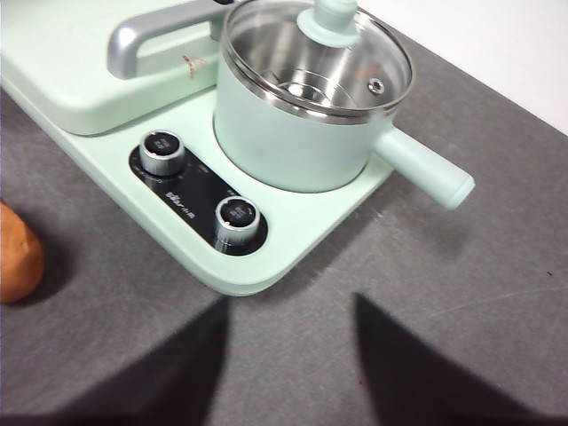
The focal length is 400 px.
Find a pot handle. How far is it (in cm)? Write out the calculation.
Location: (429, 170)
Opposite edges: (381, 136), (466, 197)
Apparent size = √((466 − 381)² + (197 − 136)²) = 105 px
True size ≈ 8.0 cm
Distance from the camera = focal length × true size ÷ apparent size = 400 × 8.0 ÷ 105 = 30.5 cm
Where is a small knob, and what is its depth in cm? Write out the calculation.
Location: (162, 153)
Opposite edges: (161, 130), (161, 176)
Apparent size = 176 − 130 = 46 px
True size ≈ 3.7 cm
Distance from the camera = focal length × true size ÷ apparent size = 400 × 3.7 ÷ 46 = 32.2 cm
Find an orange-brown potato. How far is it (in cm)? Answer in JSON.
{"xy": [22, 252], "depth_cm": 27.4}
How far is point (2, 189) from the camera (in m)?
0.342
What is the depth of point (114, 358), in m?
0.285
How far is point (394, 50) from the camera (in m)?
0.339
